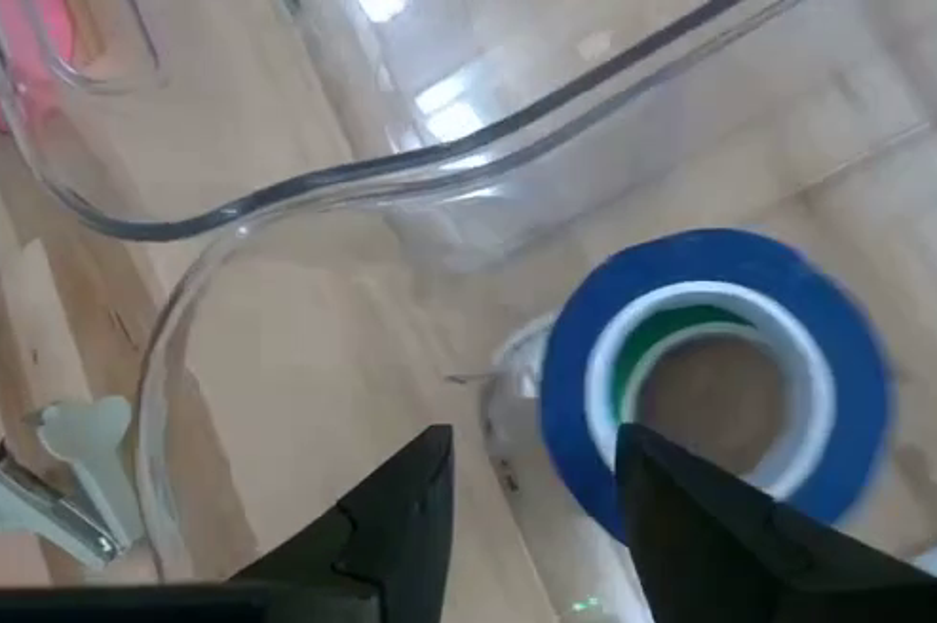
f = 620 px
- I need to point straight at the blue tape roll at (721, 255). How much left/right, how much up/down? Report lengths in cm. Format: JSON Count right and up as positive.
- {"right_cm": 3.4, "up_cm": 3.0}
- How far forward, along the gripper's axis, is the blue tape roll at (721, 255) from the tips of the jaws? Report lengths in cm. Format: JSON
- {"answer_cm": 2.0}
